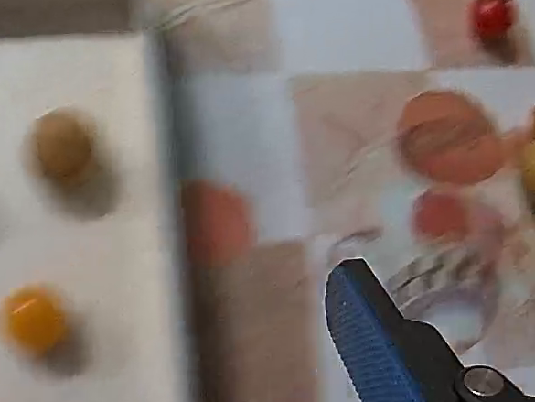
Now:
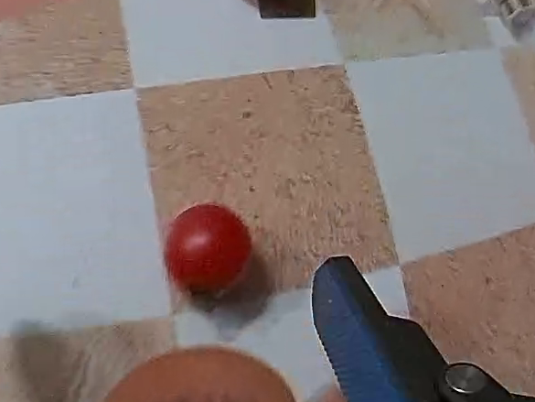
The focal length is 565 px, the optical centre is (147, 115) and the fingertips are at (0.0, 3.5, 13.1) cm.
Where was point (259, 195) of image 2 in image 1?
[465, 18]
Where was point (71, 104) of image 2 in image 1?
out of view
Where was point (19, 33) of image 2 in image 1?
out of view
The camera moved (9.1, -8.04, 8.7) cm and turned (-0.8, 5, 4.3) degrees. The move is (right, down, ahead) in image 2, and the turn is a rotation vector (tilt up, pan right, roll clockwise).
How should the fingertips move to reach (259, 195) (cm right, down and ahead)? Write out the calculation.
Match in image 1: (465, 18)
Lens distortion: too large to triangulate
Depth: about 15.1 cm
Right of the camera = (x - centre x) * depth / focal length = (259 - 147) * 15.1 / 565 = 3.0 cm
Down from the camera = (y - centre y) * depth / focal length = (195 - 115) * 15.1 / 565 = 2.1 cm
Offset = (right, down, depth) - fingertips = (3.0, 2.1, 15.1) - (0.0, 3.5, 13.1) = (3.0, -1.4, 2.0) cm
Would the fingertips close on that exact spot? no
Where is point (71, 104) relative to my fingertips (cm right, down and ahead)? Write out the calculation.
Match in image 1: out of view, so can't triangulate
Depth: about 15.8 cm
Right of the camera = (x - centre x) * depth / focal length = (71 - 147) * 15.8 / 565 = -2.1 cm
Down from the camera = (y - centre y) * depth / focal length = (104 - 115) * 15.8 / 565 = -0.3 cm
Offset = (right, down, depth) - fingertips = (-2.1, -0.3, 15.8) - (0.0, 3.5, 13.1) = (-2.1, -3.8, 2.7) cm
Would the fingertips close on that exact spot? no
